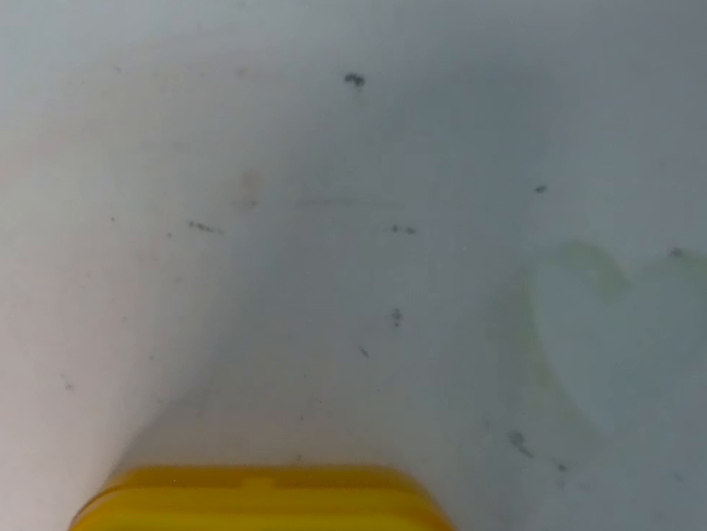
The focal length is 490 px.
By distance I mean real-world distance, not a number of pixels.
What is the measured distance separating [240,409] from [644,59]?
92 millimetres

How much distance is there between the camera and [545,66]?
0.100 meters

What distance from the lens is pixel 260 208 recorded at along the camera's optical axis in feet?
0.302

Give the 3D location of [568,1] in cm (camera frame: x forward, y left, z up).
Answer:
(10.0, -3.5, 4.1)

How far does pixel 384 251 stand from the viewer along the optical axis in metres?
0.096

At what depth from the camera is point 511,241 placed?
0.100 metres

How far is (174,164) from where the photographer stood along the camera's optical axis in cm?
8.9

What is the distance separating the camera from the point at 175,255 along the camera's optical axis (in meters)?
0.089

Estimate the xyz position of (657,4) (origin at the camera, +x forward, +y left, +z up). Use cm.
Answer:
(10.3, -5.0, 4.1)

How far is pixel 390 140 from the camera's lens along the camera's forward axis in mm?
96

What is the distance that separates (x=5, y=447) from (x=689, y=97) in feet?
0.465

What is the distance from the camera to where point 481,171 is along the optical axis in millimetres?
99

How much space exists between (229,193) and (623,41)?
0.073 m

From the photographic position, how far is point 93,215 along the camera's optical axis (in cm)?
8.6

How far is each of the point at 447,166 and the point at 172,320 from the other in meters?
0.058

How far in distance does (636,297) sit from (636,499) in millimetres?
37

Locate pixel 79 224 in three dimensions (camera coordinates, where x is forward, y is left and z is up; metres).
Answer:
(0.086, 0.052, 0.007)
